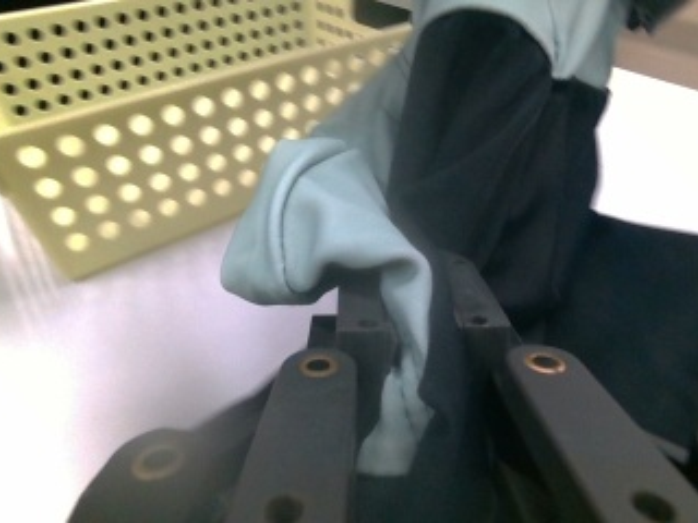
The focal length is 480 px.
(1) Compute the depth of the point at [470, 319] in camera coordinates. [inches]
Solution: 3.2
(2) I'd like the distance from the camera to the point at [498, 225]. [inches]
Solution: 4.8
(3) What's the spatial distance between the point at [77, 25] and the point at [25, 321], in inches?
Solution: 9.5
(4) depth of the cloth at [487, 142]
[inches]
Solution: 4.5
(5) depth from camera for the point at [136, 114]
[inches]
Solution: 8.3
(6) Is the point at [406, 197] nearer than 10 inches to the camera or not?
Solution: yes
